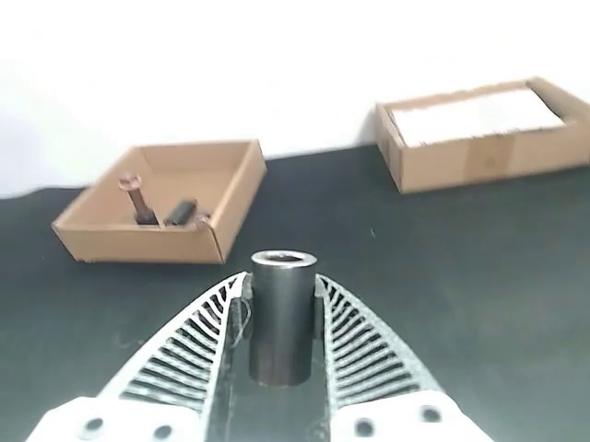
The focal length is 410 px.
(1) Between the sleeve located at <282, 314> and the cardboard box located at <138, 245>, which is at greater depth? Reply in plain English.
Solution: The cardboard box, I'd say.
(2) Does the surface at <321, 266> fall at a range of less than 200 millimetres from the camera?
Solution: no
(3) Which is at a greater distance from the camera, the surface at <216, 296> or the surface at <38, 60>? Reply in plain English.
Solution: That would be the surface at <38, 60>.
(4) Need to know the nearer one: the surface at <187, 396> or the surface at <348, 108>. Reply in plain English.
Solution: It looks like the surface at <187, 396> is nearer.
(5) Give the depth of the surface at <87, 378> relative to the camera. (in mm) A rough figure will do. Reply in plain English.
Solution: Roughly 283 millimetres.
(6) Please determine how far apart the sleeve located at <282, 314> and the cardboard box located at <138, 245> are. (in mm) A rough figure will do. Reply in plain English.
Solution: They're about 276 millimetres apart.
